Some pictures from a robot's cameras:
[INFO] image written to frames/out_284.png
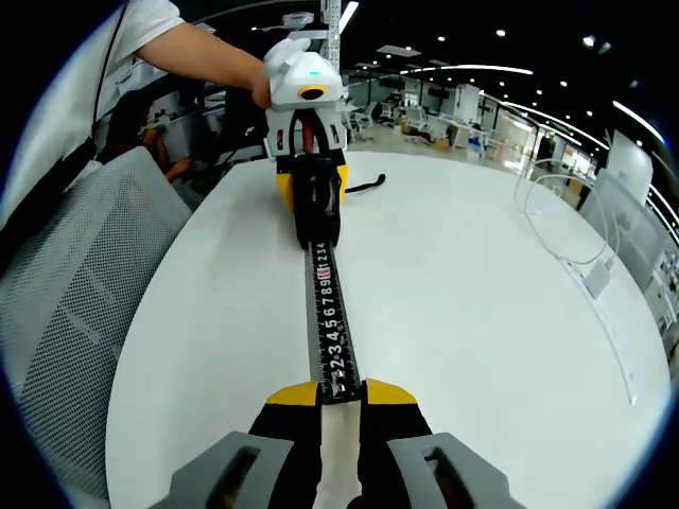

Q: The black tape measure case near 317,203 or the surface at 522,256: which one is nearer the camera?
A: black tape measure case near 317,203
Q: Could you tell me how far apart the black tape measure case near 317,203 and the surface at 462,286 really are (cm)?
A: 15.9
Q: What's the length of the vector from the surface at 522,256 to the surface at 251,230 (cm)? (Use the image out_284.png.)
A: 35.9
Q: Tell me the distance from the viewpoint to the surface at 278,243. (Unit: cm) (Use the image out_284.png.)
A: 23.8
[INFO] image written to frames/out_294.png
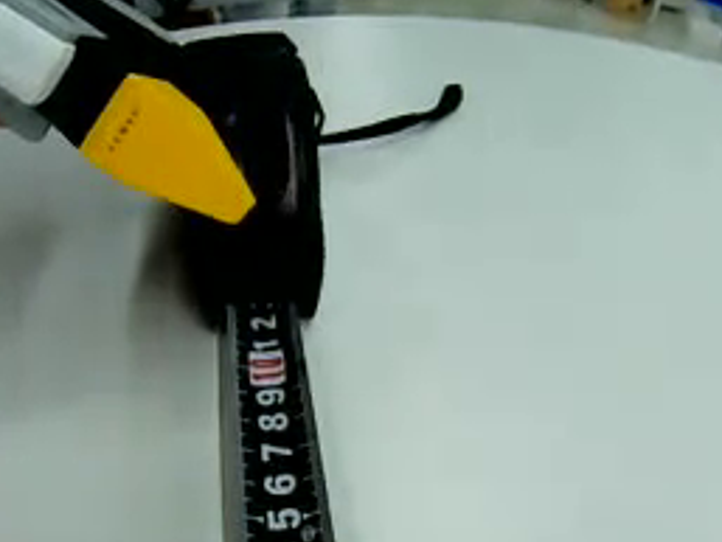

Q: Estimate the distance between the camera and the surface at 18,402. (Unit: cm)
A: 17.2
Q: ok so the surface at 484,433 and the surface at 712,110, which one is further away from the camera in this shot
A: surface at 712,110
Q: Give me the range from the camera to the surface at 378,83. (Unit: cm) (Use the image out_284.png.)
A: 379.8
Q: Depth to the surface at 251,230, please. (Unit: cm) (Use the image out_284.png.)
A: 25.7
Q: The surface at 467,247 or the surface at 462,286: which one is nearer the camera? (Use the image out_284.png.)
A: surface at 462,286
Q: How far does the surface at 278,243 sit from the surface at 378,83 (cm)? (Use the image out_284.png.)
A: 561.9
